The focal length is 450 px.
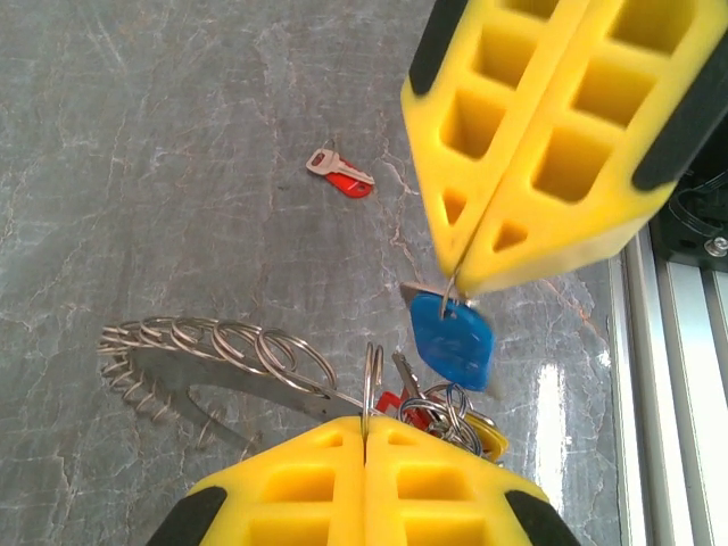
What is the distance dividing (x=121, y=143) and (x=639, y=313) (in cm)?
38.9

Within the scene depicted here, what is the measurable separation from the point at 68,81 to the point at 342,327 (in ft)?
1.09

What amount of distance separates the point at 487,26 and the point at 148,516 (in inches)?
9.62

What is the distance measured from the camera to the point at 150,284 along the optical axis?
0.28 m

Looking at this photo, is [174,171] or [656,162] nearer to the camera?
[656,162]

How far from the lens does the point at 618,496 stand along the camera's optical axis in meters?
0.22

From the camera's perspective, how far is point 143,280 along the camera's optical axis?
0.925 ft

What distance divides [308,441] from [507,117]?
67mm

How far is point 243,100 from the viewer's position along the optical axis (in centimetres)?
37.4

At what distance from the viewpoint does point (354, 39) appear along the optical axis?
426 millimetres

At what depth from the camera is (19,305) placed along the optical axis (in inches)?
10.64

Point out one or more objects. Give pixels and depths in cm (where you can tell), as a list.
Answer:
- blue-tagged key (453, 341): 10.3 cm
- keyring (216, 364)
- red-tagged key (340, 174): 33.0 cm
- desk (137, 171): 33.0 cm

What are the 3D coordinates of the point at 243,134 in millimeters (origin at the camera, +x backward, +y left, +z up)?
(-353, 91, 110)

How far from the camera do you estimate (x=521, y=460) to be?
0.23m

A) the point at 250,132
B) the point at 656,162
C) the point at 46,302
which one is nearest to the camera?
the point at 656,162

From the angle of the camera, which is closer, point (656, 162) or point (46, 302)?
point (656, 162)

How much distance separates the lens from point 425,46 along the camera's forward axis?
83 millimetres

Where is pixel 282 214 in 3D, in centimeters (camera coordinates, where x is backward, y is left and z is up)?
(-31.2, 5.3, 4.2)
